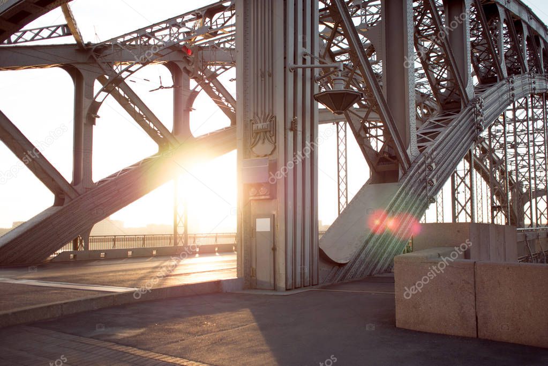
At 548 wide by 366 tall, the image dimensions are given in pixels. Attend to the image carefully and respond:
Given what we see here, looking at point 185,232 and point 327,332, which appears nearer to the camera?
point 327,332

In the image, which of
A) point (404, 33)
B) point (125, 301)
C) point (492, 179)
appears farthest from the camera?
point (492, 179)

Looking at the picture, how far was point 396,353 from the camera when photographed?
573 cm

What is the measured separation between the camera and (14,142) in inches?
873

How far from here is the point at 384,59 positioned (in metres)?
17.5

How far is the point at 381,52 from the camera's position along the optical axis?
693 inches

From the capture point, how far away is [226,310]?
893 cm

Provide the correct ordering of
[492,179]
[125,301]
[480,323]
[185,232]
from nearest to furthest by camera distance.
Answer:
[480,323] → [125,301] → [492,179] → [185,232]

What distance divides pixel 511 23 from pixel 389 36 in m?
13.6

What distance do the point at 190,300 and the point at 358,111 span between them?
26399 millimetres

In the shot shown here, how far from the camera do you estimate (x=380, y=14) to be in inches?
699

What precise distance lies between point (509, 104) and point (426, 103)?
9377 mm

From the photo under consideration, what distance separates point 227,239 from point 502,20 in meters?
24.0

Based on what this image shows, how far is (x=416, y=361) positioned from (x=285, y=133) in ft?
23.0

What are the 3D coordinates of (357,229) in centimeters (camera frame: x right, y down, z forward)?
(238, 134, 1415)

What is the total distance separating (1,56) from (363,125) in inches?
700

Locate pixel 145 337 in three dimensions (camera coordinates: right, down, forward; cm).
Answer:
(-173, 209, 669)

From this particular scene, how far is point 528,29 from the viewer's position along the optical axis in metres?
31.0

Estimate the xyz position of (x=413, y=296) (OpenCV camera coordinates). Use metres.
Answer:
(1.98, 1.61, 7.02)

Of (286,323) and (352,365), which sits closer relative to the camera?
(352,365)

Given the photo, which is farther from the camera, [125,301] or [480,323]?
[125,301]

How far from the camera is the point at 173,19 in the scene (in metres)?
25.4

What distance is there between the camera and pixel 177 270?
1744 cm
